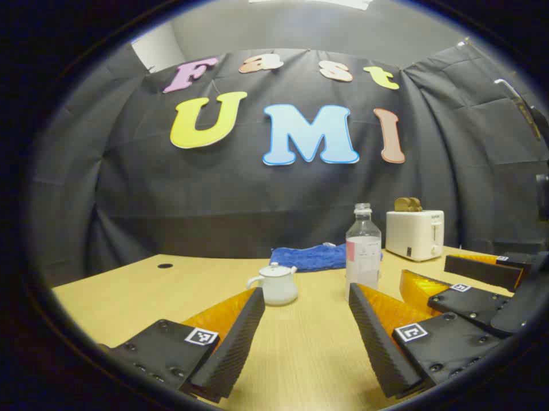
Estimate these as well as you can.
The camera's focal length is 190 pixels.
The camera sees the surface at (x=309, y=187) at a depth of 65.2 centimetres.
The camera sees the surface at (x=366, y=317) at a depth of 7.9 centimetres.
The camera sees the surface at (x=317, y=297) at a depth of 31.6 centimetres.
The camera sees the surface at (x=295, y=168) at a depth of 66.0 centimetres.
